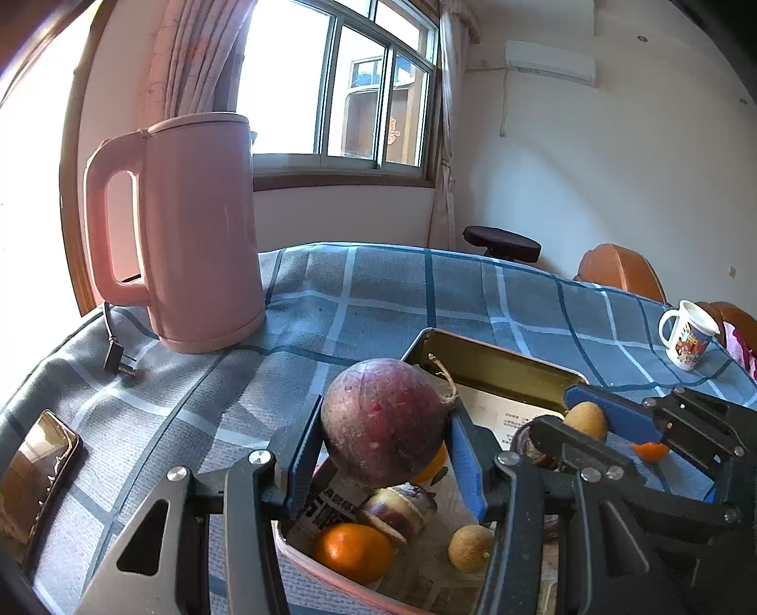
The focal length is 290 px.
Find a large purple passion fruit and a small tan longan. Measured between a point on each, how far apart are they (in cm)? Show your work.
Large purple passion fruit: at (379, 426), depth ~ 9.0 cm
Small tan longan: at (471, 547), depth ~ 10.6 cm
Difference across the image ~ 8.7 cm
Depth difference = 10.6 - 9.0 = 1.6 cm
Straight-line distance = sqrt(difference across the image**2 + depth difference**2) = sqrt(8.7**2 + 1.6**2) = 8.8 cm
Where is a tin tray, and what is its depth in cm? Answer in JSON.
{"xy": [497, 372], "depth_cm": 23.6}
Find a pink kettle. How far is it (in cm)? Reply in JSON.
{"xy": [199, 232], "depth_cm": 21.4}
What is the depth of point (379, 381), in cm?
9.8
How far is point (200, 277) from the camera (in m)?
0.230
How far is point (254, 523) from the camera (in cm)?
5.1
